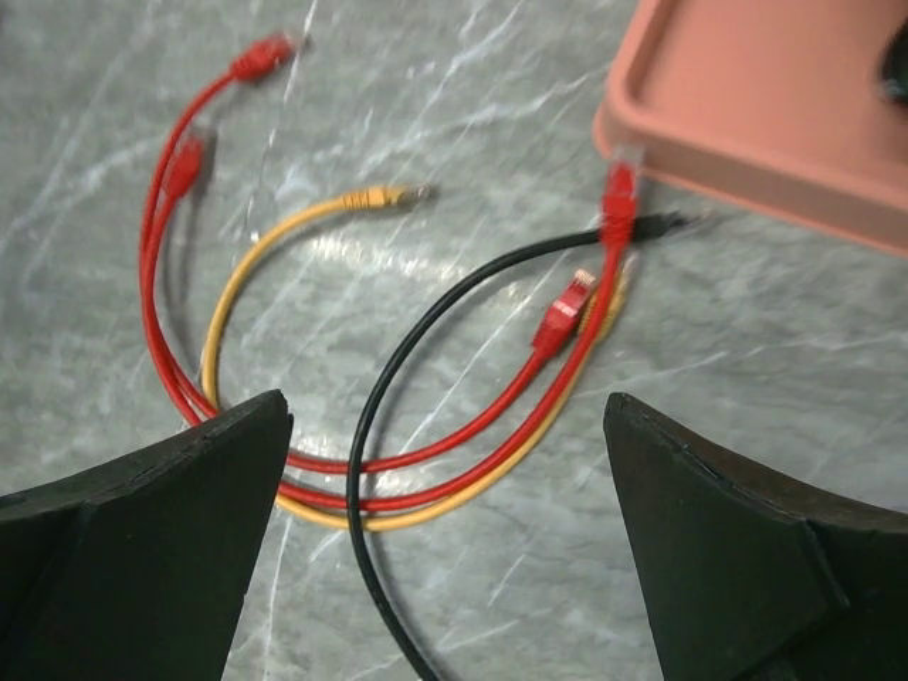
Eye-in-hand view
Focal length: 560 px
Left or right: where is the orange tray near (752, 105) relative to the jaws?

right

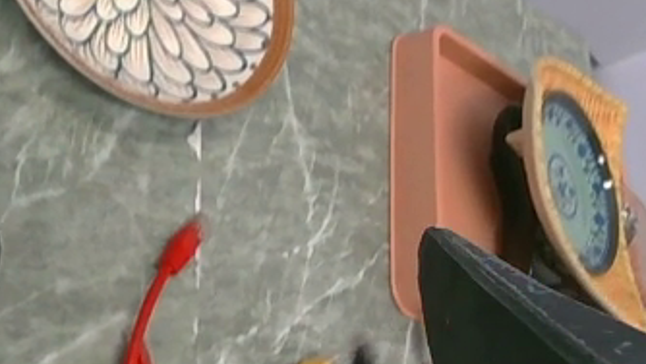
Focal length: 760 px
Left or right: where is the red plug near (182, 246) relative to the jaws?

left

